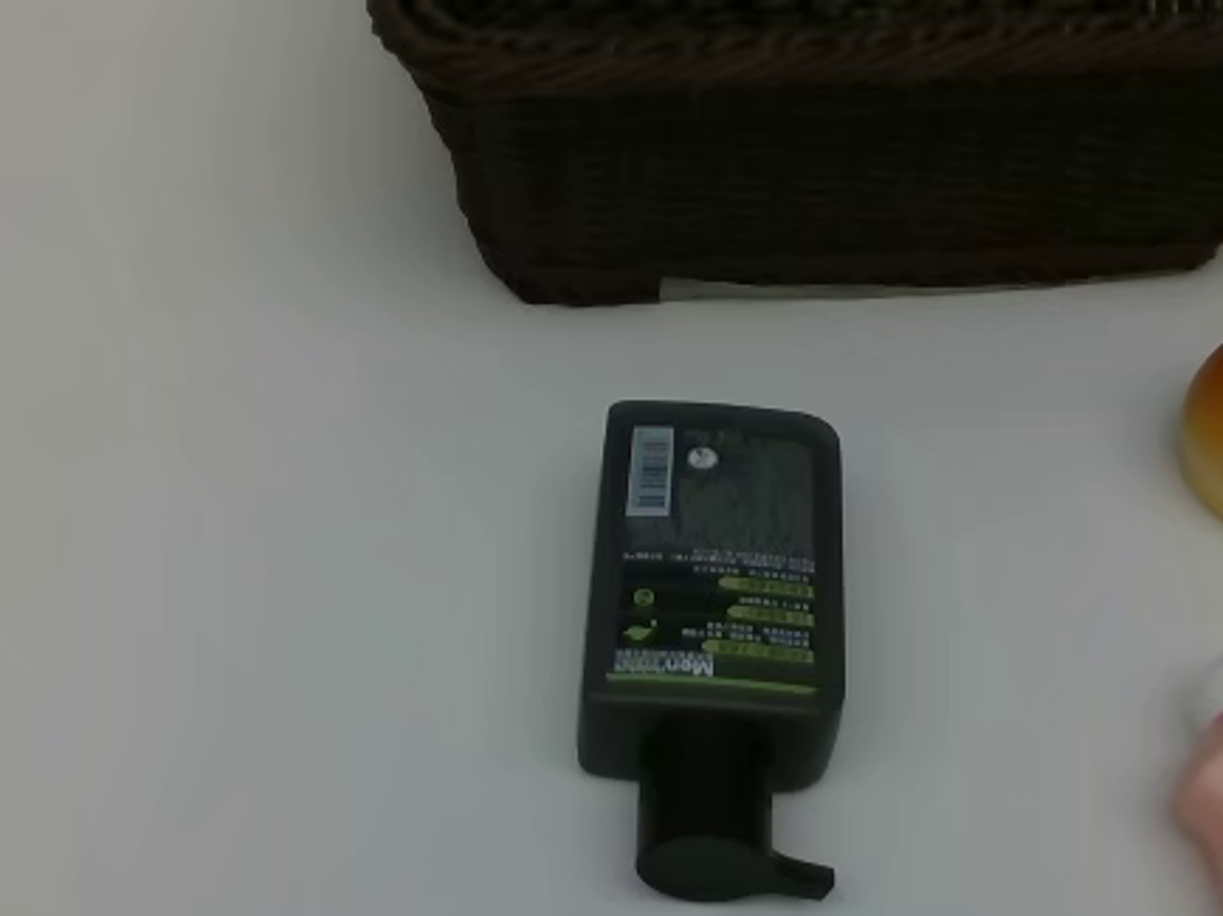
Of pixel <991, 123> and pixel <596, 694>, pixel <596, 694> is lower.
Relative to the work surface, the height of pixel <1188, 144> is 61 mm.
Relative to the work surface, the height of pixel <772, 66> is 93 mm.
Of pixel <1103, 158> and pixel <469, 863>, pixel <1103, 158> is higher.
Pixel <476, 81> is 88 mm above the work surface.
